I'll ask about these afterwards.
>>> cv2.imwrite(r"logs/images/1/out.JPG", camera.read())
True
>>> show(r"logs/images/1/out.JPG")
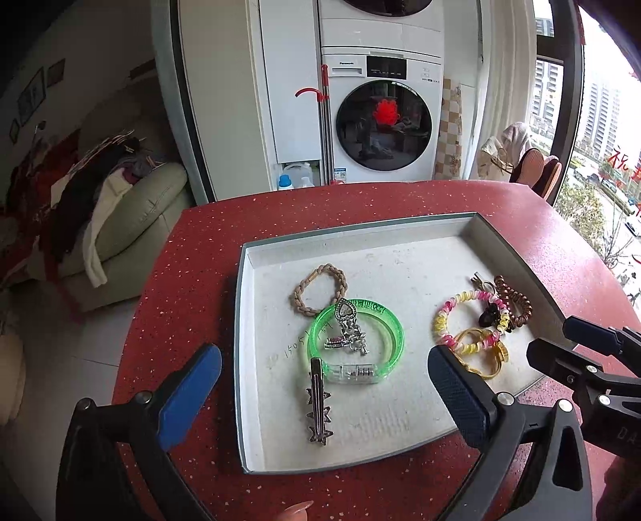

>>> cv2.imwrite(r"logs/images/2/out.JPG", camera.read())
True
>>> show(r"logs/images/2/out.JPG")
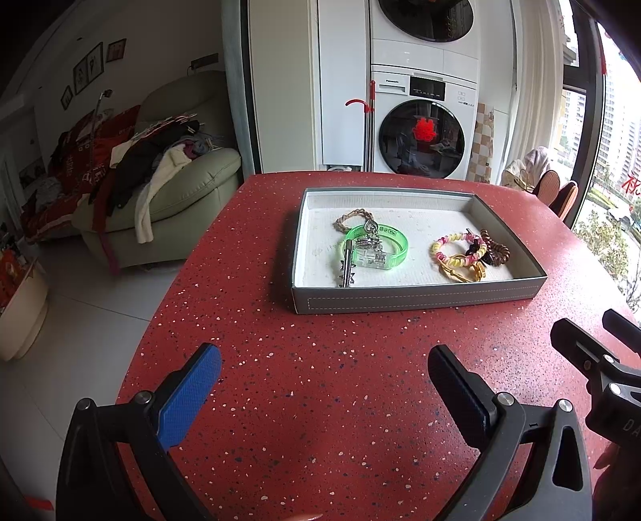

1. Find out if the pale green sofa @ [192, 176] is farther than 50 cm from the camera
Yes.
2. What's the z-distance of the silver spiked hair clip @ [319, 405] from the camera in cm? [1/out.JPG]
15.0
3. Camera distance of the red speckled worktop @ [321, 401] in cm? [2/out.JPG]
16.6
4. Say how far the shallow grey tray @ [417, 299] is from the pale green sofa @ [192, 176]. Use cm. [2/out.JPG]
90.7
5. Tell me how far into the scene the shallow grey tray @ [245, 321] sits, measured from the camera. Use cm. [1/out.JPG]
20.1
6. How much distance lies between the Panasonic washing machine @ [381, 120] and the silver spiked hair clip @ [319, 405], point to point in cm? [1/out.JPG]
122.4
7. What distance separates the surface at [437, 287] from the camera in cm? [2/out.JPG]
20.0
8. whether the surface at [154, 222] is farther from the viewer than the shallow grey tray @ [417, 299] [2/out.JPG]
Yes.
